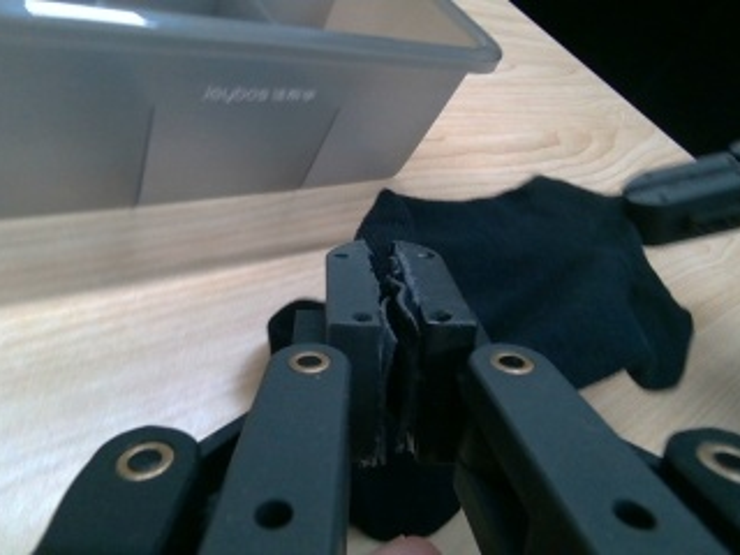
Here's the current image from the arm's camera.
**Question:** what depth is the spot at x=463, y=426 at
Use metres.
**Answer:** approximately 0.085 metres

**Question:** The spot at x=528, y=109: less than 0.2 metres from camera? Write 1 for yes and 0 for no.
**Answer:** 0

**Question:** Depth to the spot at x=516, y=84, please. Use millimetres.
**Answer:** approximately 451 millimetres

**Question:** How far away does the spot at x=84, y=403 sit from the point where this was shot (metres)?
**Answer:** approximately 0.137 metres

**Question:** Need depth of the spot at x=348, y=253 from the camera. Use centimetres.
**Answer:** approximately 10.5 centimetres

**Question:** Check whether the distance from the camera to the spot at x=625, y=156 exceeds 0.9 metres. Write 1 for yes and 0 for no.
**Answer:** 0

